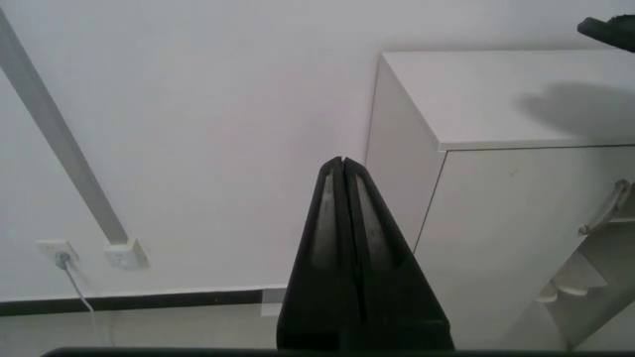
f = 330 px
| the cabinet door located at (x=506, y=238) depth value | 0.410 meters. |
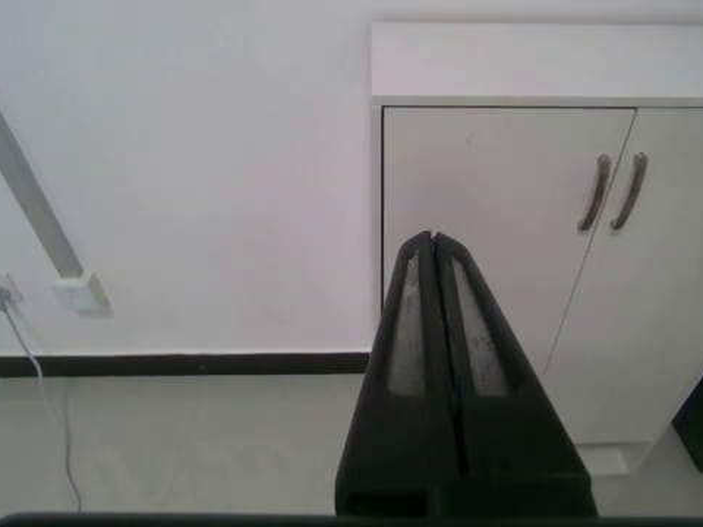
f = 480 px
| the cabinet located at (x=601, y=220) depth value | 0.510 meters. |
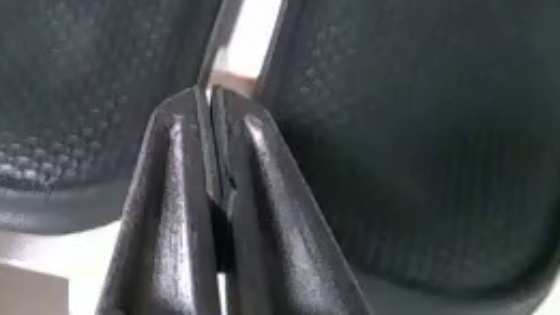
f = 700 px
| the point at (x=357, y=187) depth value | 0.173 meters. |
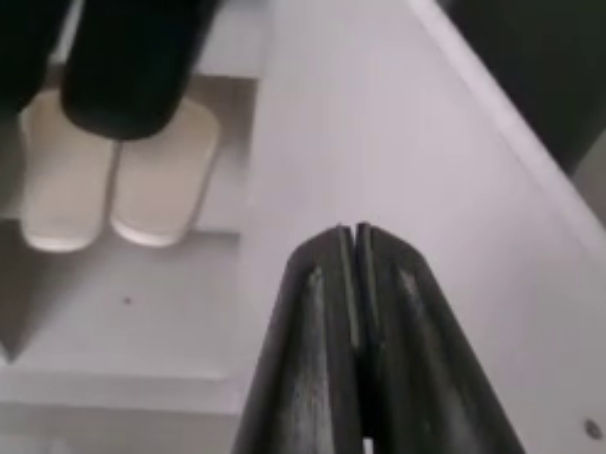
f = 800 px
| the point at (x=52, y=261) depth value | 0.985 meters. |
